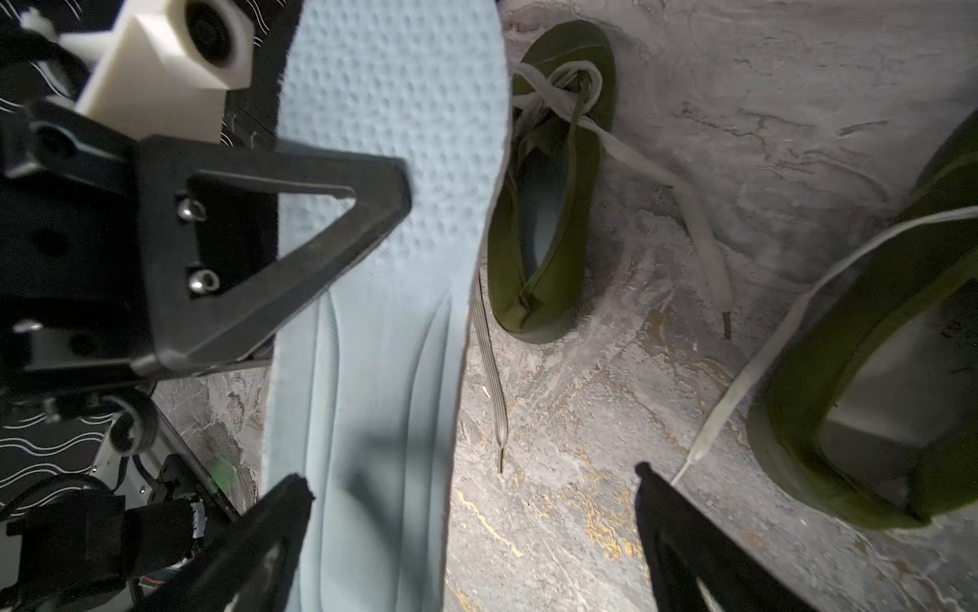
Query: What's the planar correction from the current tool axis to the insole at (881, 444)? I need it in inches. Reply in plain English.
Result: The gripper should go 8.4 inches right and 2.2 inches down.
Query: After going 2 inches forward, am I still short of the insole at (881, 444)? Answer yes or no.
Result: yes
